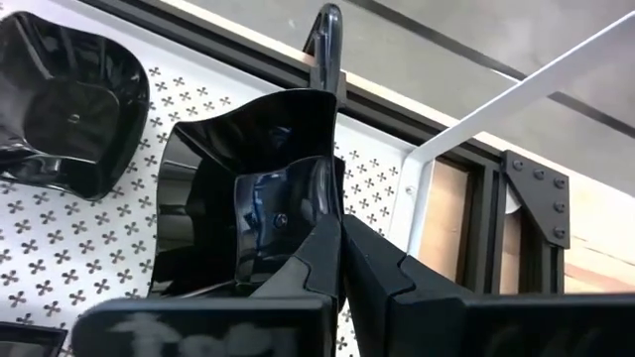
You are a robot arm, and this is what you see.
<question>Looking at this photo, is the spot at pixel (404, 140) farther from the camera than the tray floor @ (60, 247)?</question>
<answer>yes</answer>
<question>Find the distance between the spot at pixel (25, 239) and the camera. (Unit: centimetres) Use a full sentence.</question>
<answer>The camera's distance to the spot at pixel (25, 239) comes out to 16.4 cm.</answer>
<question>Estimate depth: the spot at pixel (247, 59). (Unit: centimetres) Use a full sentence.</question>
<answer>In camera coordinates, the spot at pixel (247, 59) has a depth of 21.3 cm.</answer>
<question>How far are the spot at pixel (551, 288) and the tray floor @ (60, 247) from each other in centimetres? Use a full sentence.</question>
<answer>The spot at pixel (551, 288) and the tray floor @ (60, 247) are 30.8 cm apart.</answer>
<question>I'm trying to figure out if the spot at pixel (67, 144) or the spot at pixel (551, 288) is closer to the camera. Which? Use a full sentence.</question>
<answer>Of the two, the spot at pixel (67, 144) and the spot at pixel (551, 288), the one nearest the camera is the spot at pixel (67, 144).</answer>
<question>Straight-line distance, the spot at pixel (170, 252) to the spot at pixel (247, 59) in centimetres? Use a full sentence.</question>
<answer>The 3D distance between the spot at pixel (170, 252) and the spot at pixel (247, 59) comes to 13.3 cm.</answer>
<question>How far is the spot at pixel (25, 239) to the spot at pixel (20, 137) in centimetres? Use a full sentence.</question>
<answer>The distance of the spot at pixel (25, 239) from the spot at pixel (20, 137) is about 5.2 cm.</answer>
